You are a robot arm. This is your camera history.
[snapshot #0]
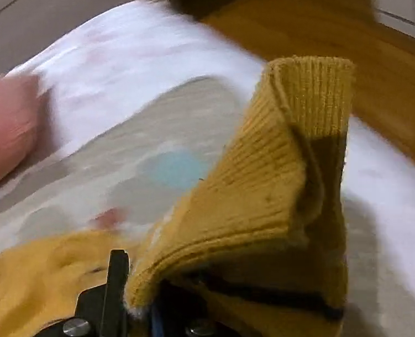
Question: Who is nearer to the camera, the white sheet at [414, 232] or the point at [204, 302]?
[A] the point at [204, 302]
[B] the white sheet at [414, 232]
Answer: [A] the point at [204, 302]

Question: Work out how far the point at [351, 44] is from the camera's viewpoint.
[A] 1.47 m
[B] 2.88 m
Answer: [A] 1.47 m

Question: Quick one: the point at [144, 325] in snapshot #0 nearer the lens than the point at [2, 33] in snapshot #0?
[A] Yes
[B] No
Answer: [A] Yes

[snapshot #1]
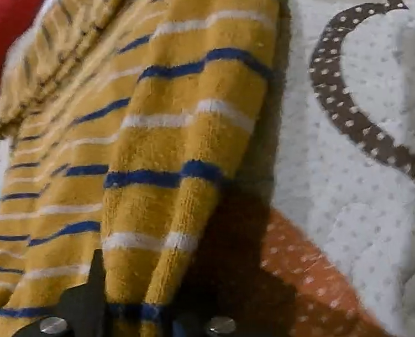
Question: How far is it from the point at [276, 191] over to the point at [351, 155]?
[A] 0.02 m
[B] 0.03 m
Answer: [B] 0.03 m

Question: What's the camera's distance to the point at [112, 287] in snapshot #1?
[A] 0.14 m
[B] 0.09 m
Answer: [B] 0.09 m

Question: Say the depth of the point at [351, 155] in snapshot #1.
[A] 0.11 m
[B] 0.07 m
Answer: [A] 0.11 m

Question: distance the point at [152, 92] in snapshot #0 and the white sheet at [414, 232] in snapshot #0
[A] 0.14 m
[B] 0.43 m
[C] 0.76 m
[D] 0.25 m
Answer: [B] 0.43 m

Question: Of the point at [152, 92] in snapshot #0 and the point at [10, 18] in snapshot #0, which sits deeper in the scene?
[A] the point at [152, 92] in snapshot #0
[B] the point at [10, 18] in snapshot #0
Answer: [B] the point at [10, 18] in snapshot #0

